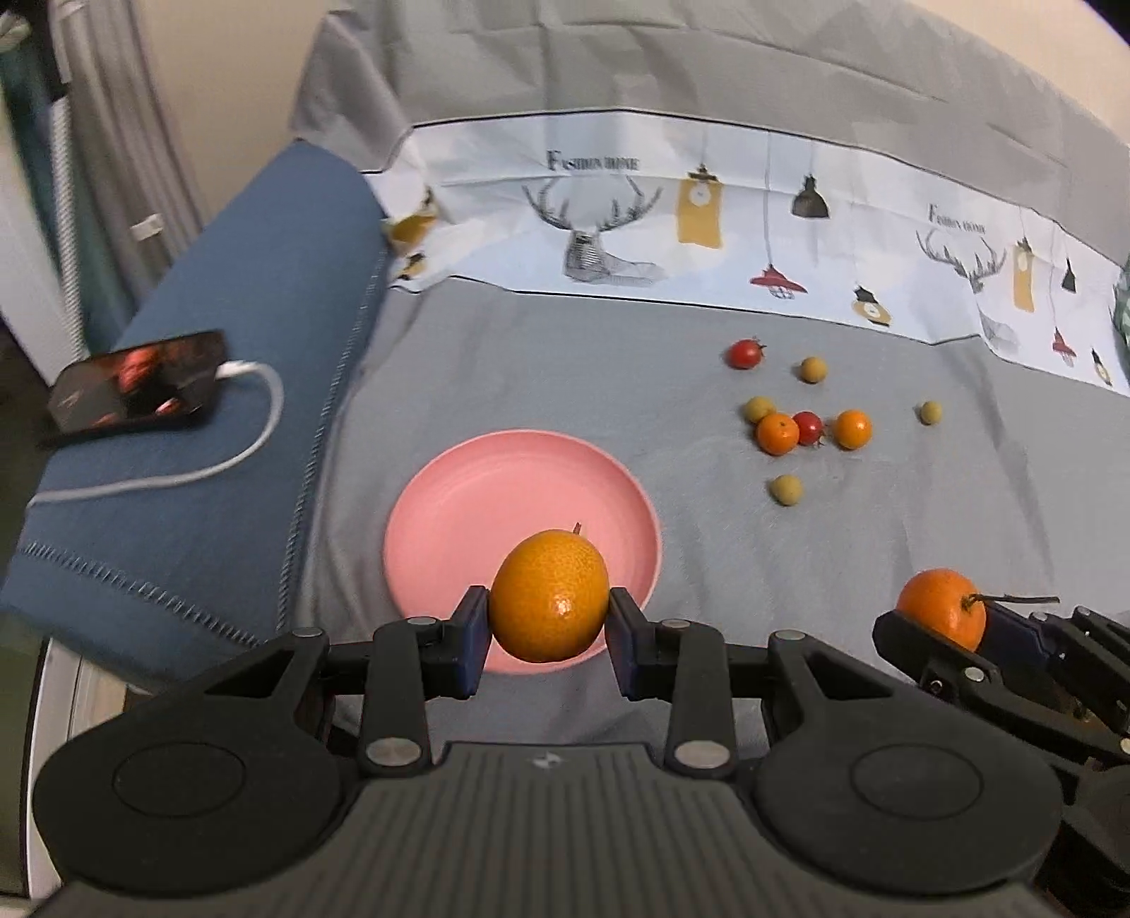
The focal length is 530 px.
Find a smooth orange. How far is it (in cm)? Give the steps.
Location: (549, 597)
Opposite edges: (489, 597), (609, 594)
Apparent size = √((609 - 489)² + (597 - 594)²) = 120 px
Actual size ≈ 3.2 cm
Depth = focal length · actual size / apparent size = 530 · 3.2 / 120 = 14.1 cm
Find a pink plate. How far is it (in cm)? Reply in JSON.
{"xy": [452, 509], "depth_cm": 40.2}
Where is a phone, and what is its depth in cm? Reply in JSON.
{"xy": [134, 389], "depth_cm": 26.0}
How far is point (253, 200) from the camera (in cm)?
44.1
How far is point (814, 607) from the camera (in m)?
0.364
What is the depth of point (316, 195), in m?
0.465
